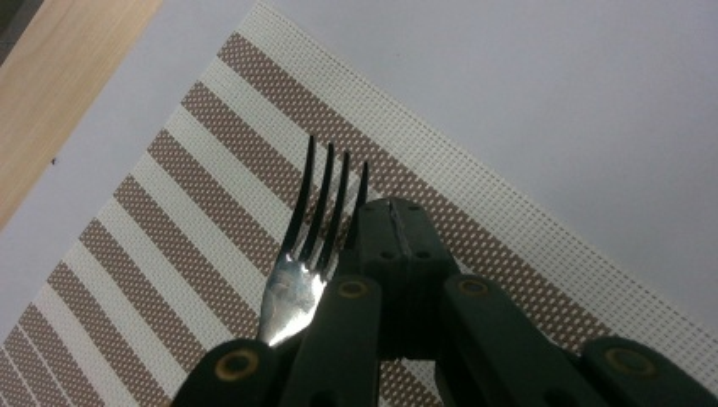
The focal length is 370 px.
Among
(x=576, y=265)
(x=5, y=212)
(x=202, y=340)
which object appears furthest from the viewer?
(x=5, y=212)

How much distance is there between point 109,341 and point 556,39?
18.5cm

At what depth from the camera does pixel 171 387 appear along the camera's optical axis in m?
0.128

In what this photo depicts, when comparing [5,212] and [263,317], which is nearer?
[263,317]

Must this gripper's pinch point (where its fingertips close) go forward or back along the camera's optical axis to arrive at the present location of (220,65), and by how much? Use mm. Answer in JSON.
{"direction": "forward", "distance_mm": 24}

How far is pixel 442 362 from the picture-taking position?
7.2 centimetres

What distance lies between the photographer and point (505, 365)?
0.165ft

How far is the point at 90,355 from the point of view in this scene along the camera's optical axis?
13.9 centimetres

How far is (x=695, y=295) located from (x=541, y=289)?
36mm

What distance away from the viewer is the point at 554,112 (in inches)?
4.21

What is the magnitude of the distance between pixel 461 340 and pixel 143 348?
123mm

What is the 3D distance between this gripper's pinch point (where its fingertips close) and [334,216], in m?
0.018

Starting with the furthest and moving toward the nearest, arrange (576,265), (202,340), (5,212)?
(5,212) > (202,340) > (576,265)

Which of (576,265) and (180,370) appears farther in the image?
(180,370)

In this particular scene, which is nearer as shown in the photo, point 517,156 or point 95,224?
point 517,156

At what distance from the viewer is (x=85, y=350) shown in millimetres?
140

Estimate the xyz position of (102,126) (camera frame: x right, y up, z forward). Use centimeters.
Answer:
(-10.6, 3.2, 15.0)

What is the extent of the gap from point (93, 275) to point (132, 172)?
4.3 cm

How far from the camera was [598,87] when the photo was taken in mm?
105

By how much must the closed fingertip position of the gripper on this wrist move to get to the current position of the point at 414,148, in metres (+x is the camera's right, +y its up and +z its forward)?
(0.008, 0.025, 0.001)

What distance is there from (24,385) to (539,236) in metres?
0.200

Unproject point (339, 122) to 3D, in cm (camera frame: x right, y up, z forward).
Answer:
(-0.7, 2.7, 12.2)

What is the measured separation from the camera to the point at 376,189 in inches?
4.58

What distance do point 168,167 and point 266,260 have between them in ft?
0.179

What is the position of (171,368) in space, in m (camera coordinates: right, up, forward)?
(-0.066, -0.058, 0.128)

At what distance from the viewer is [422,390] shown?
0.104 m

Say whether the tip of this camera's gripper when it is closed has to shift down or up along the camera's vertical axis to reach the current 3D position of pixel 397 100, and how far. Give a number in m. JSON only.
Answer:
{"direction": "up", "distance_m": 0.040}
